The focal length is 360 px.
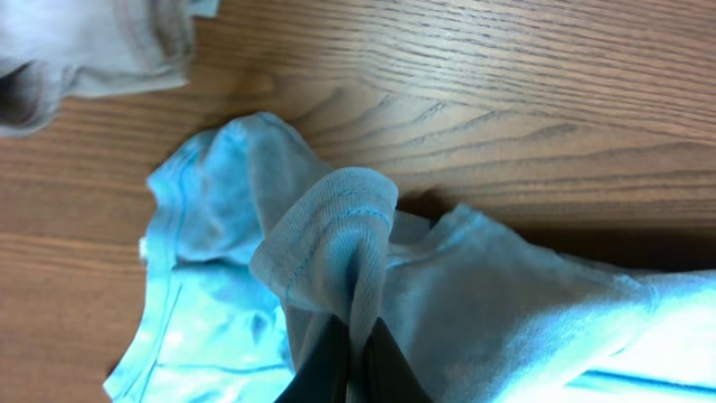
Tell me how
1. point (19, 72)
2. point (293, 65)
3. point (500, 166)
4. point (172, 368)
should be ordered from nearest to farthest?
point (19, 72)
point (293, 65)
point (500, 166)
point (172, 368)

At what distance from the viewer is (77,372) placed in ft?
0.93

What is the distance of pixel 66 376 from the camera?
0.28 m

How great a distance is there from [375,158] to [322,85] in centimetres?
5.4

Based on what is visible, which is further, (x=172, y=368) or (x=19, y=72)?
(x=172, y=368)

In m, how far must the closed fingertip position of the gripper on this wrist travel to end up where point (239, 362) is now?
0.22

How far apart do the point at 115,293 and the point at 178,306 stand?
48mm

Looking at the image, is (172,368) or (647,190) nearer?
(647,190)

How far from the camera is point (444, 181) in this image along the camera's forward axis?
23.5cm

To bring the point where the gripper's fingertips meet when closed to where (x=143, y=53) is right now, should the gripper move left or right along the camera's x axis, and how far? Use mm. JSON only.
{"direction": "left", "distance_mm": 72}

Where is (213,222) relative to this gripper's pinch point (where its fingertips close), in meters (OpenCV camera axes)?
(-0.087, -0.022, 0.123)

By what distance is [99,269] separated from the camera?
0.25 m

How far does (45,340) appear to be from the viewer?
10.62 inches

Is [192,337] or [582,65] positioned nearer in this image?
[582,65]

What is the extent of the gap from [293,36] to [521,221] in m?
0.19

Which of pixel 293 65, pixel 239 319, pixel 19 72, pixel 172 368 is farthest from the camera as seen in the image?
pixel 172 368

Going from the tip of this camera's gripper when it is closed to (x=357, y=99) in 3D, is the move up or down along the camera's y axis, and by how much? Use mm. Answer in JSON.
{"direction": "up", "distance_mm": 94}

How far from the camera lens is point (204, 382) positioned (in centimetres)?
28.3

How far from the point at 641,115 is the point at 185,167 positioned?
0.28 meters

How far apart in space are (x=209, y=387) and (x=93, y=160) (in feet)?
0.62

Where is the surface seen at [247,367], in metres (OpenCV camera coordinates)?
(-0.086, 0.127, 0.278)

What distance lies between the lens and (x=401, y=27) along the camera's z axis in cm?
20.0

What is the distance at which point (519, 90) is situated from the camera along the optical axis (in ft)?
0.71

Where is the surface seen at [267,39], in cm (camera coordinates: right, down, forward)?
(-5.1, -9.0, 20.0)

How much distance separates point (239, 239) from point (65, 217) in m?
0.12

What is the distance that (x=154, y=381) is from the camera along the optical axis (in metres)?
0.28

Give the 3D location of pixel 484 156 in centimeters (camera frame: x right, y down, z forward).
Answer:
(7.9, -2.9, 23.0)
